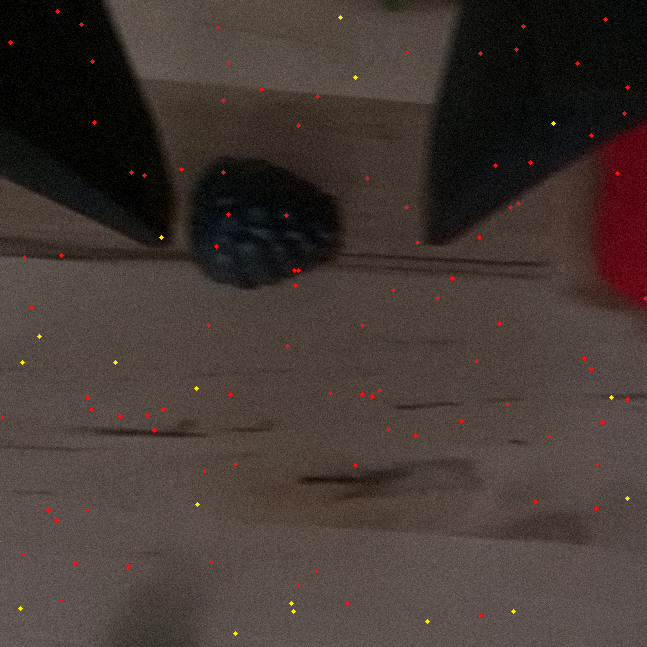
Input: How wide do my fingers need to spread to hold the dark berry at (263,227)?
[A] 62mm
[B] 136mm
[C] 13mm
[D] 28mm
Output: [D] 28mm
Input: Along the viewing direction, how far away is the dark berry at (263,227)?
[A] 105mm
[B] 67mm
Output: [A] 105mm
